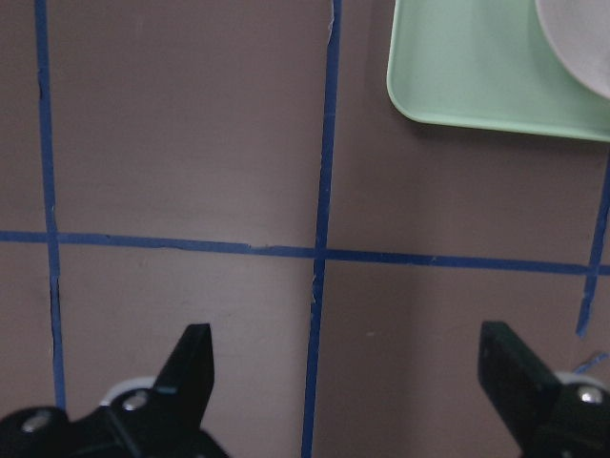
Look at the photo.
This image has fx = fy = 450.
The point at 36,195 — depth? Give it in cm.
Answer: 39
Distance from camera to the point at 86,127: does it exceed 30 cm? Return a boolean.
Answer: True
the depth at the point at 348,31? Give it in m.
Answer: 0.36
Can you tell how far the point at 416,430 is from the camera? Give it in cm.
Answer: 42
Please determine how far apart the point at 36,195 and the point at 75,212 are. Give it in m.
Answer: 0.04
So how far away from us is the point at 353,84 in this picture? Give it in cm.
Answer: 37
